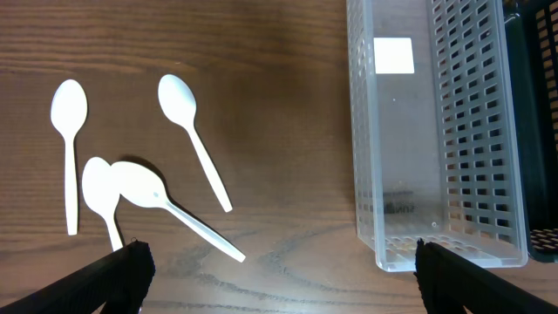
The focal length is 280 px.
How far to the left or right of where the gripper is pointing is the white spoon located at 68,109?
left 23.3 cm

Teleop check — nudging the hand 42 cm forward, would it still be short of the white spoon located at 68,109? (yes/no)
no

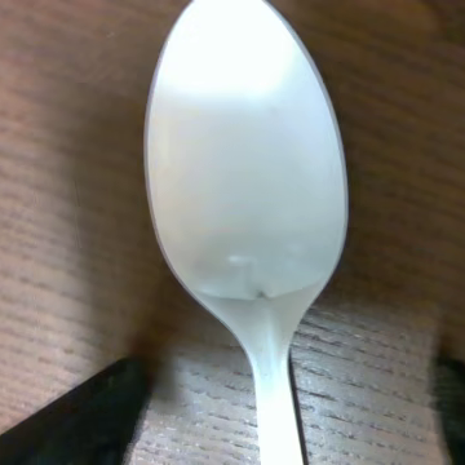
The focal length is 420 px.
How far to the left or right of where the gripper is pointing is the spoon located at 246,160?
left 0.6 cm

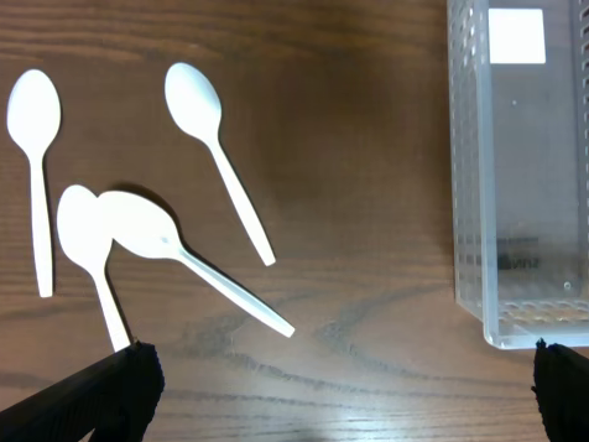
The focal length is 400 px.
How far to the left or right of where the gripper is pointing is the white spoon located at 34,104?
left 22.9 cm

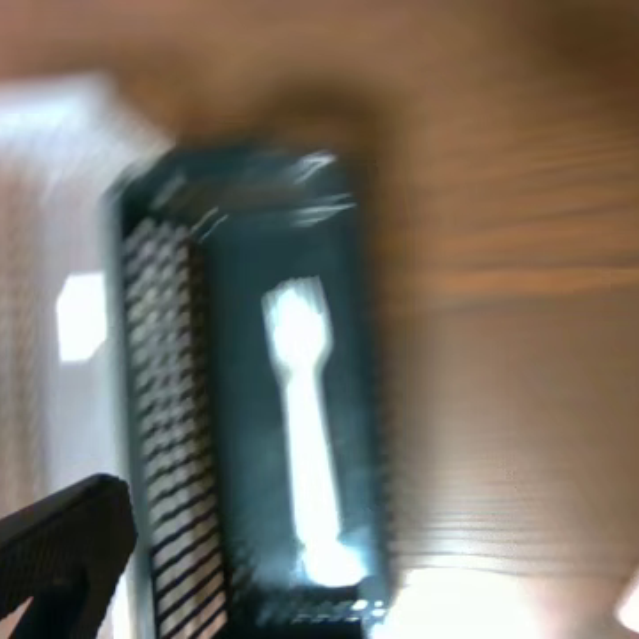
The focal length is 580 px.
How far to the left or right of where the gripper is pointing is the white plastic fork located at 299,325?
left 6.3 cm

